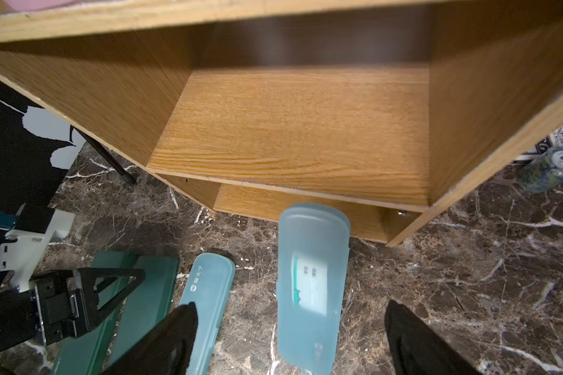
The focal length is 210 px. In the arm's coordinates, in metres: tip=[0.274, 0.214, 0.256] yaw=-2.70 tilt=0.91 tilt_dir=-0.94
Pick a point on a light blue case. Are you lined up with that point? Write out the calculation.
Light blue case: pixel (213, 270)
Where the gripper would land if it went straight down: (327, 297)
Error right in the picture ≈ -0.185 m
Error up in the picture ≈ 0.037 m
Picture right, in the arm's axes = (cos(yaw), sin(yaw)) = (cos(-2.70), sin(-2.70)) = (-0.904, -0.427)
Picture up, in the arm's axes = (-sin(yaw), cos(yaw)) = (0.427, -0.904)
Move = error right × picture right + error up × picture up = -0.185 × (-0.904, -0.427) + 0.037 × (0.427, -0.904) = (0.183, 0.046) m
Goal = tip + move = (0.274, 0.214) + (0.183, 0.046) = (0.457, 0.260) m
Distance to move = √(0.183² + 0.046²) = 0.189 m
Lined up (within 0.02 m)? 0.189 ≥ 0.02, so no
